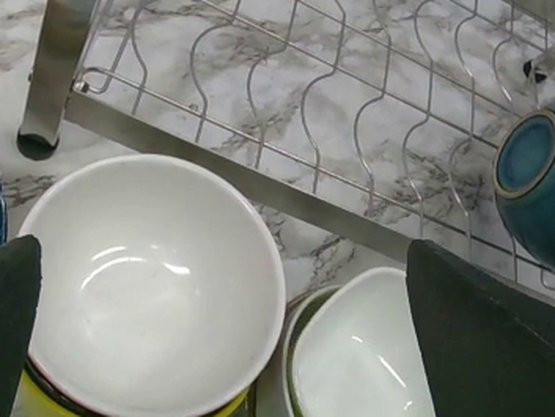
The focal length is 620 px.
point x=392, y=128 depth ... 19.0 in.
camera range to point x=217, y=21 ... 17.5 in.
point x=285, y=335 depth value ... 10.9 in.
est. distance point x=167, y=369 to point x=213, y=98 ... 7.9 in.
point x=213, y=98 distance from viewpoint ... 16.4 in.
